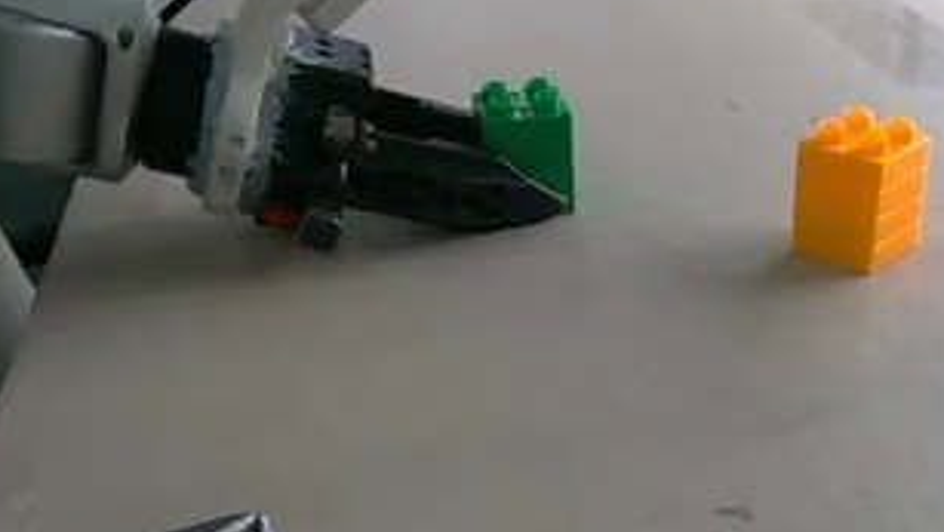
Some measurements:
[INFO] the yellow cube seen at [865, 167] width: 4 centimetres
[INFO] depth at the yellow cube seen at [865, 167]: 36 centimetres
